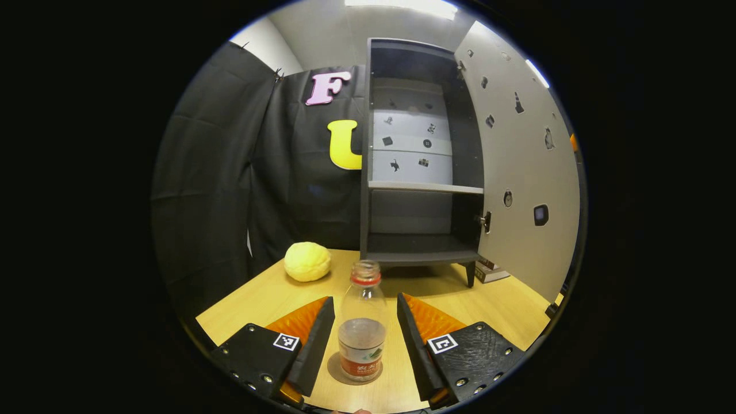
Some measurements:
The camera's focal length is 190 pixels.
distance from camera to the surface at (496, 253)? A rough figure will do.
Answer:
34 centimetres.
distance from camera to the surface at (306, 212)? A rough figure will do.
Answer:
91 centimetres.
distance from camera to the surface at (384, 129)? A rough figure will do.
Answer:
68 centimetres.
